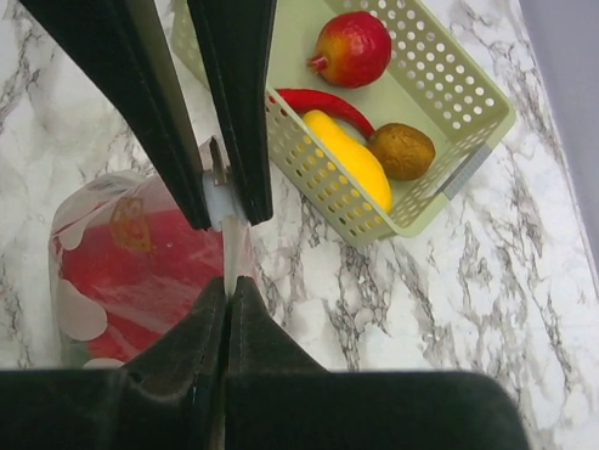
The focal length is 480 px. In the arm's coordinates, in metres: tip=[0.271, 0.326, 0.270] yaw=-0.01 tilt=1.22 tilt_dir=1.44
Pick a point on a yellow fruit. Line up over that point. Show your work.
Yellow fruit: at (351, 155)
Spot straight below the gripper: (143, 349)
Error right in the picture ≈ 0.162 m
Error up in the picture ≈ 0.165 m
Picture right, in the arm's axes = (cos(yaw), sin(yaw)) = (cos(-0.01), sin(-0.01)) = (1.000, -0.010)
Picture up, in the arm's axes = (-sin(yaw), cos(yaw)) = (0.010, 1.000)
Move = error right × picture right + error up × picture up = 0.162 × (1.000, -0.010) + 0.165 × (0.010, 1.000) = (0.164, 0.163) m
New position = tip + move = (0.271, 0.326) + (0.164, 0.163) = (0.435, 0.489) m
Length of the move = √(0.164² + 0.163²) = 0.231 m
Lined up to begin with (within 0.02 m)? 0.231 ≥ 0.02, so no
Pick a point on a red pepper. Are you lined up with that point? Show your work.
Red pepper: at (303, 100)
Spot straight below the gripper: (143, 349)
Error right in the picture ≈ 0.131 m
Error up in the picture ≈ 0.230 m
Picture right, in the arm's axes = (cos(yaw), sin(yaw)) = (cos(-0.01), sin(-0.01)) = (1.000, -0.010)
Picture up, in the arm's axes = (-sin(yaw), cos(yaw)) = (0.010, 1.000)
Move = error right × picture right + error up × picture up = 0.131 × (1.000, -0.010) + 0.230 × (0.010, 1.000) = (0.133, 0.229) m
New position = tip + move = (0.271, 0.326) + (0.133, 0.229) = (0.404, 0.555) m
Length of the move = √(0.133² + 0.229²) = 0.265 m
Lined up (within 0.02 m)? 0.265 ≥ 0.02, so no
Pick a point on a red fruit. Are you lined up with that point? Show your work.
Red fruit: at (354, 46)
Spot straight below the gripper: (143, 349)
Error right in the picture ≈ 0.168 m
Error up in the picture ≈ 0.275 m
Picture right, in the arm's axes = (cos(yaw), sin(yaw)) = (cos(-0.01), sin(-0.01)) = (1.000, -0.010)
Picture up, in the arm's axes = (-sin(yaw), cos(yaw)) = (0.010, 1.000)
Move = error right × picture right + error up × picture up = 0.168 × (1.000, -0.010) + 0.275 × (0.010, 1.000) = (0.171, 0.273) m
New position = tip + move = (0.271, 0.326) + (0.171, 0.273) = (0.442, 0.599) m
Length of the move = √(0.171² + 0.273²) = 0.322 m
Lined up (within 0.02 m)? 0.322 ≥ 0.02, so no
